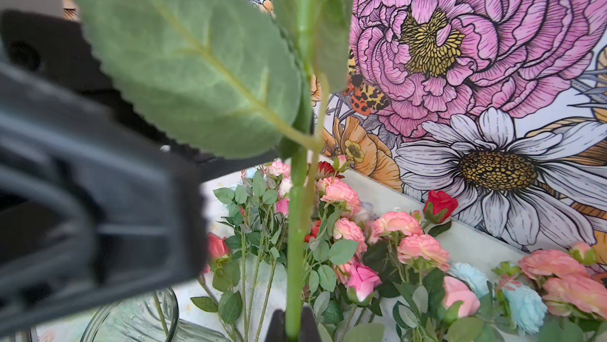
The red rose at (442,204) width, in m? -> 0.053 m.
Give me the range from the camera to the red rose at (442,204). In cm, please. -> 48.8 cm.
